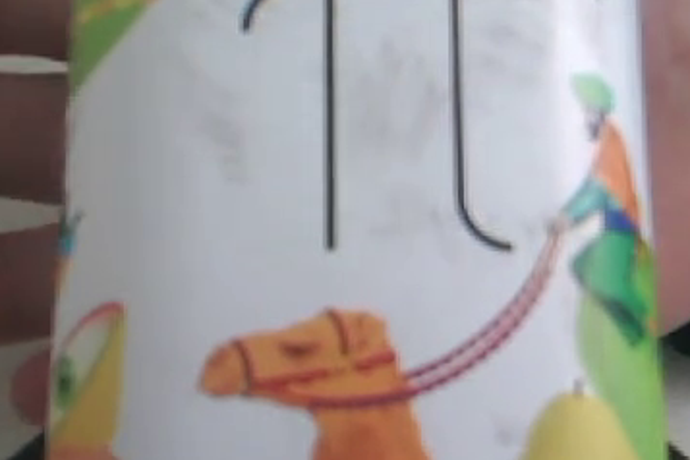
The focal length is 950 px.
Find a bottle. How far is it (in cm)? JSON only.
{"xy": [360, 290], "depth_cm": 7.9}
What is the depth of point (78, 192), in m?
0.088
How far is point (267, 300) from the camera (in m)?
0.079
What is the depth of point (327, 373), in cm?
7.8
